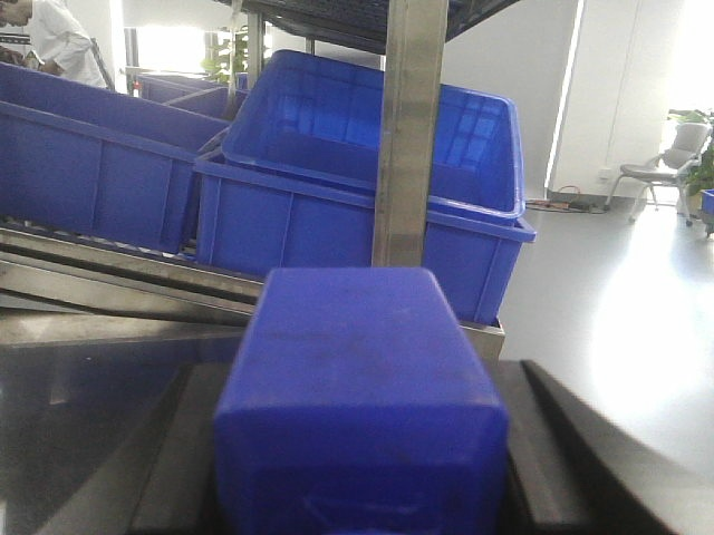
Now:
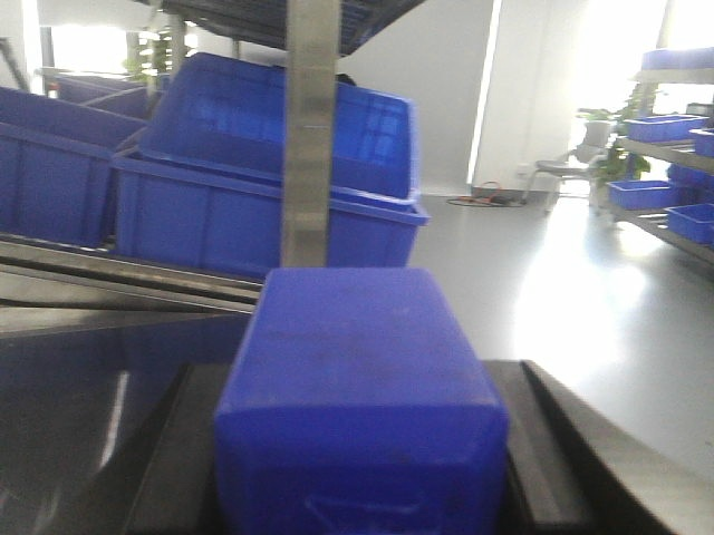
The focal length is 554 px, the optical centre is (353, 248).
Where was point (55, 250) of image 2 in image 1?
[135, 256]
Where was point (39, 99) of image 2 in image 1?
[123, 99]
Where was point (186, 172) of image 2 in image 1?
[271, 177]
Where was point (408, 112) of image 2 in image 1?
[509, 113]
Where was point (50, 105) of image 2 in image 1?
[134, 104]
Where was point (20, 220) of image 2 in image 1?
[102, 223]
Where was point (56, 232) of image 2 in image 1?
[136, 236]
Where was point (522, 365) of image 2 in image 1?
on the gripper
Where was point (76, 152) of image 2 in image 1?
[159, 154]
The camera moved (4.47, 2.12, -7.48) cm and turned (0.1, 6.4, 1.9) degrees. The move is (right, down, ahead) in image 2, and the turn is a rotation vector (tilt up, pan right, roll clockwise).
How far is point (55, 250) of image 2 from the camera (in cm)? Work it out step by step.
In image 1: (135, 256)
Lens distortion: small
Corrected for the turn = (135, 256) rotated by (-0.1, -6.4, -1.9) degrees = (60, 266)
Disparity in y = 266 - 250 = 16 px
Pixels from centre = 266 - 248 = 18 px
Depth = (focal length * move down - pixels from centre * move ahead) / disparity = (554 * 2.12 - 18 * (-7.48)) / 16 = (1174.48 - (-134.64)) / 16 = 1309.12 / 16 = 81.8 cm
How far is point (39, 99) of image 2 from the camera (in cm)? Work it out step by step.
In image 1: (123, 99)
Lens distortion: small
Corrected for the turn = (123, 99) rotated by (-0.1, -6.4, -1.9) degrees = (42, 101)
Disparity in x = 42 - 39 = 3 px, too small to triangulate
Estimated depth: about 103.5 cm
